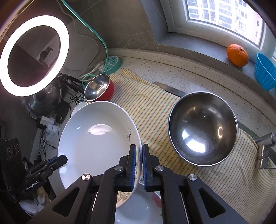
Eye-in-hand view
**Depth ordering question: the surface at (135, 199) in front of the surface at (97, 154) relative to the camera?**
no

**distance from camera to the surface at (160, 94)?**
29.4 cm

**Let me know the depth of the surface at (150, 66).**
38.7 cm

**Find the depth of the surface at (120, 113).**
15.9 cm

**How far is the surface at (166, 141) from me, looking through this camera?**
24.1 cm

